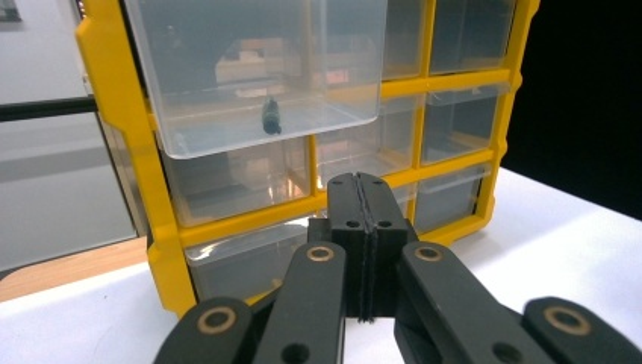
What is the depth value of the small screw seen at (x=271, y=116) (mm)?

162 millimetres

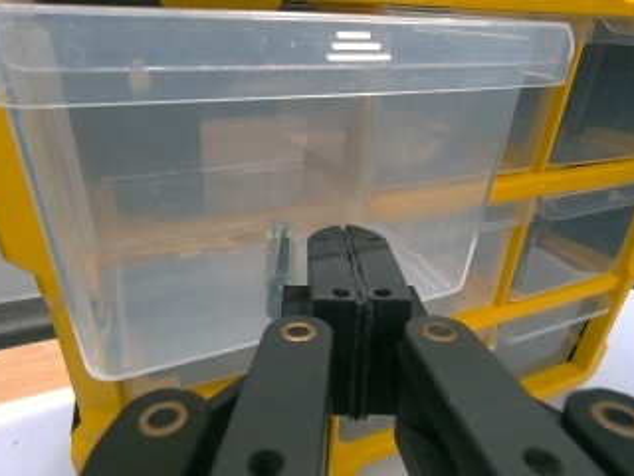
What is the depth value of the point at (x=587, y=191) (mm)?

275 millimetres

